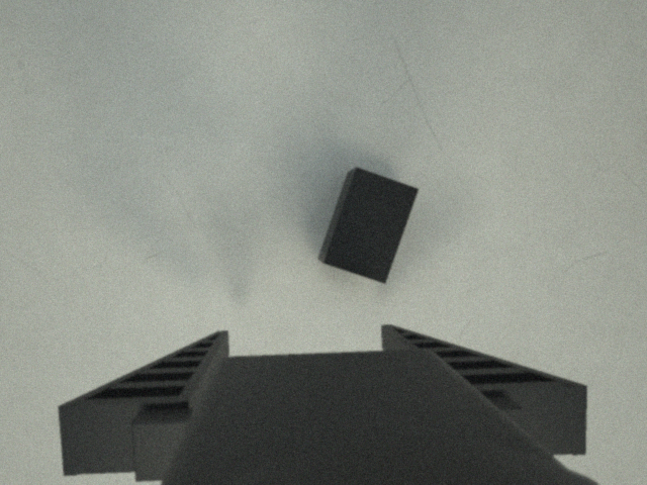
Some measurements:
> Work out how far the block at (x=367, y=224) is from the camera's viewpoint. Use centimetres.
17.5 centimetres
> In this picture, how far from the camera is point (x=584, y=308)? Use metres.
0.217 metres
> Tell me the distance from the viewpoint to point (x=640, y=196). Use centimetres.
21.7 centimetres
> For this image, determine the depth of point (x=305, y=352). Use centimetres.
19.4 centimetres
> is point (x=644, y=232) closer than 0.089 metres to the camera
nope
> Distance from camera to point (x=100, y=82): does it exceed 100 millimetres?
yep
